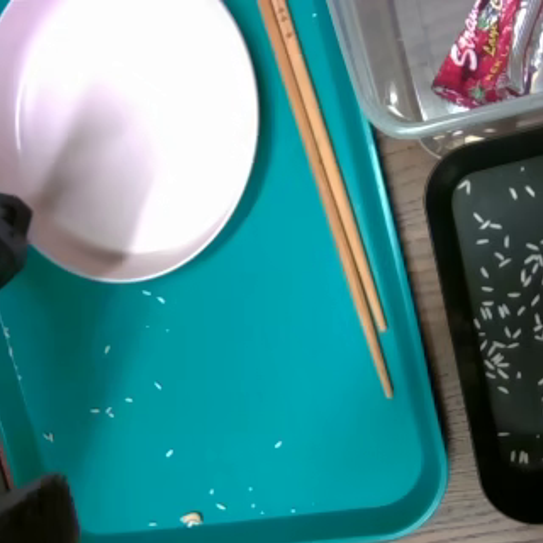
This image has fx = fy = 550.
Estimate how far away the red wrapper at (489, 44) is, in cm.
26.1
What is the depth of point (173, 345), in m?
0.348
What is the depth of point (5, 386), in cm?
38.3
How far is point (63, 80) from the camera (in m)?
0.339
